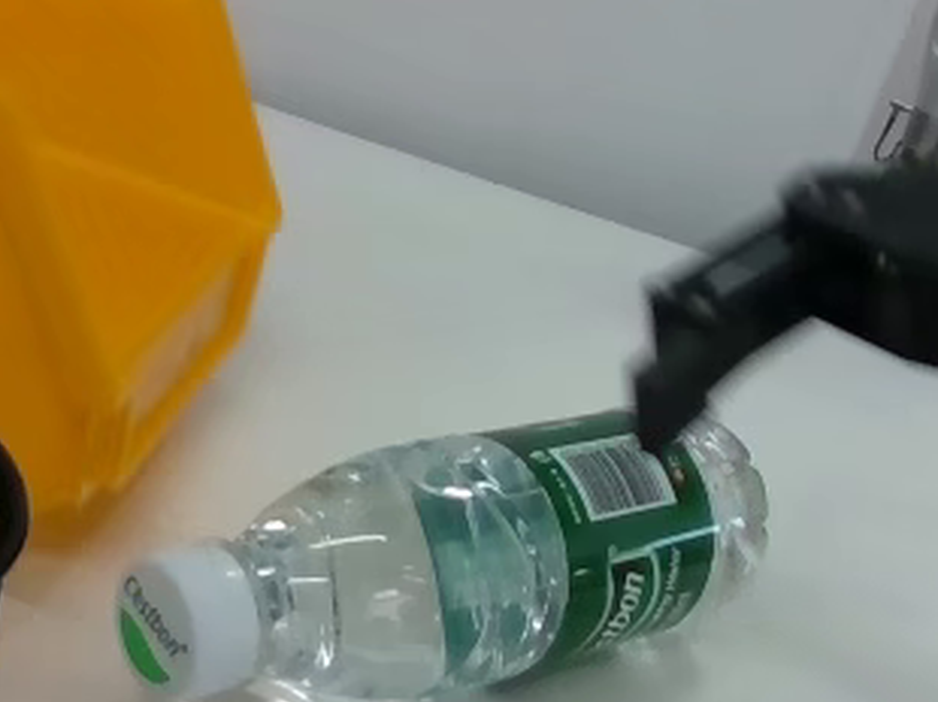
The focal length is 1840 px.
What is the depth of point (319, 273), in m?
0.637
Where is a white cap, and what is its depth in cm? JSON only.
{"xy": [186, 612], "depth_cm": 37.2}
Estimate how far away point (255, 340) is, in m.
0.580
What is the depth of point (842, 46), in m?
0.754
